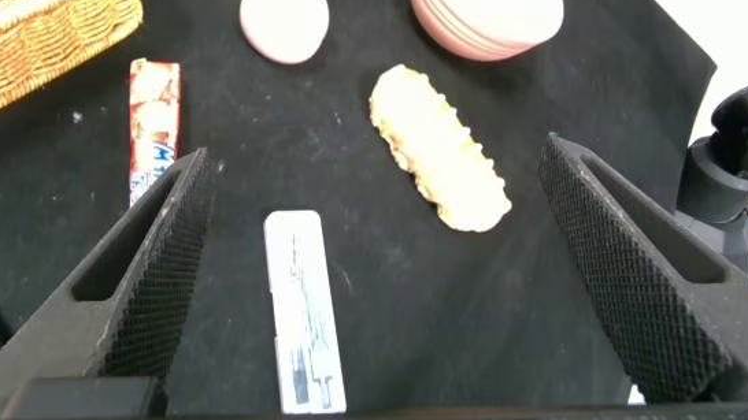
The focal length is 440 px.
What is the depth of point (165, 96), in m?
0.276
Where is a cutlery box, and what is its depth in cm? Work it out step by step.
Position in the image: (303, 312)
Edges: (275, 315), (332, 309)
Apparent span = sqrt((332 - 275)^2 + (315 - 309)^2) = 57 px
True span: about 3.5 cm
Depth = focal length * true span / apparent span = 440 * 3.5 / 57 = 27.0 cm
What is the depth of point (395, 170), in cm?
34.4
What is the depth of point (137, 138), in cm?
25.9
